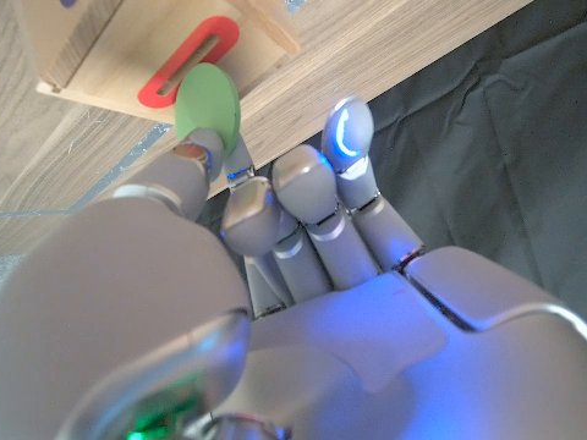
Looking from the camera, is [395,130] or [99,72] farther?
[395,130]

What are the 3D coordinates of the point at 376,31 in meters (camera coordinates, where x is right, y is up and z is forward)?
(0.093, 0.193, 0.303)

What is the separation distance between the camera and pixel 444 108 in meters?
0.420

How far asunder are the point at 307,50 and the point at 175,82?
195 mm

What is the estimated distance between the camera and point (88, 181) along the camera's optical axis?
0.389 metres

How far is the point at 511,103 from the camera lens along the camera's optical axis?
1.238 ft

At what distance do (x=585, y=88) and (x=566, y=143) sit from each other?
6.4 cm

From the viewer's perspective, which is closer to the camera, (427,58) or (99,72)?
(99,72)

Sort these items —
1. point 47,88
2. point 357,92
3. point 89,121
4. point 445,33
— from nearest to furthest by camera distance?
point 47,88, point 89,121, point 445,33, point 357,92

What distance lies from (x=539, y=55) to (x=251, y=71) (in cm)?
43.1

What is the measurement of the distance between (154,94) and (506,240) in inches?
18.60

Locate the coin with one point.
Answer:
(207, 104)

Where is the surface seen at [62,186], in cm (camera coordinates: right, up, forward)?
(-30.4, 4.0, 37.9)

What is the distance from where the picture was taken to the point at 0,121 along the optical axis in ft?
0.825

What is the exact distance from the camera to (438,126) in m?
0.427

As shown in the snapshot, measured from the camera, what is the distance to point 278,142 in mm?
492

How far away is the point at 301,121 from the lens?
1.478ft

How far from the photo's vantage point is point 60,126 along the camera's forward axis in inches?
11.01
